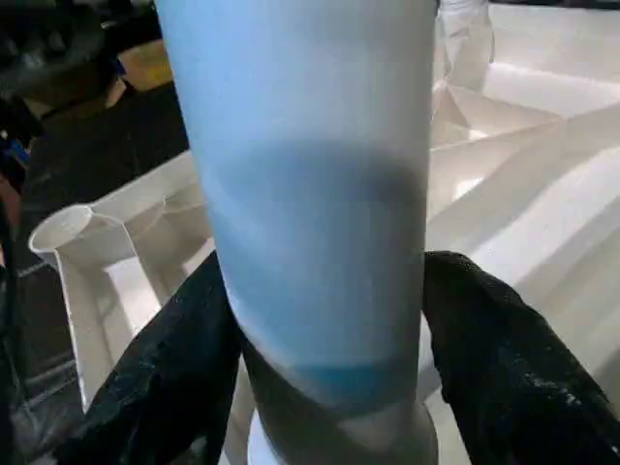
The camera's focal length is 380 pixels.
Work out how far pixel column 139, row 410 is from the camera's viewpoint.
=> about 55 millimeters
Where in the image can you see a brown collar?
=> not in the image
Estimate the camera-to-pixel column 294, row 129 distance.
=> about 55 millimeters
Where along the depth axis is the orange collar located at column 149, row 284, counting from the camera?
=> no orange collar in this image
